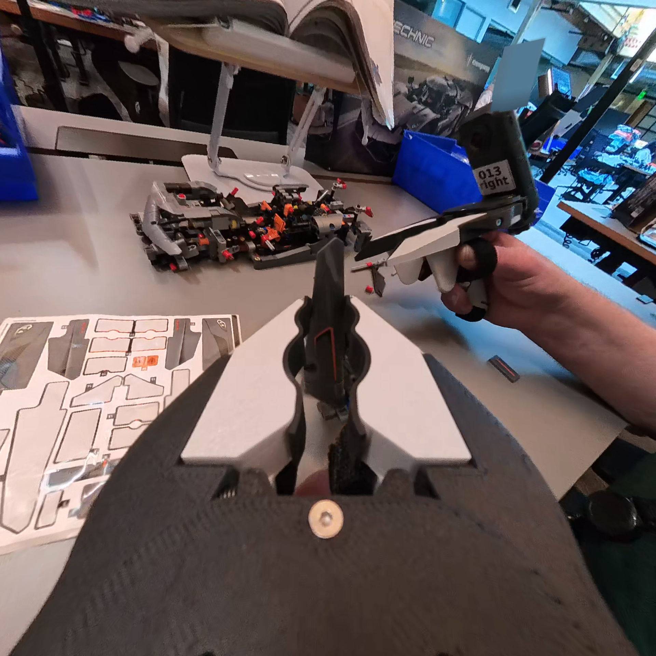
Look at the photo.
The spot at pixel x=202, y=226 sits 26.5 cm from the camera.
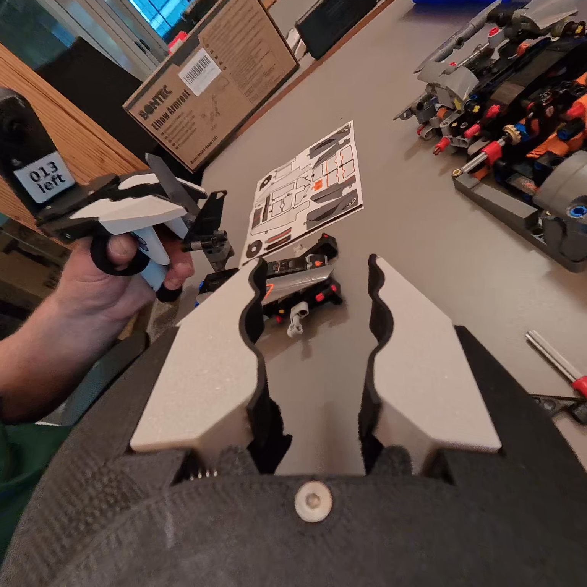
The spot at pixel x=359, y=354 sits 19.2 cm from the camera.
